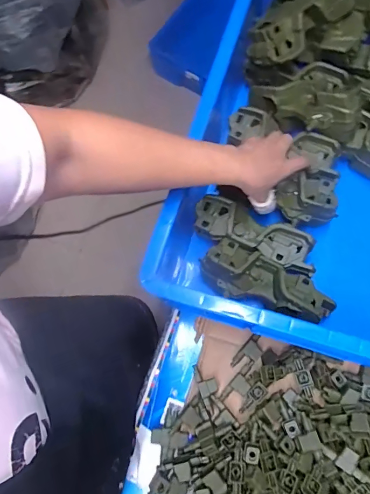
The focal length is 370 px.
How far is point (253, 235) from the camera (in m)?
0.510
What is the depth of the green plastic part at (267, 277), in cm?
50.3
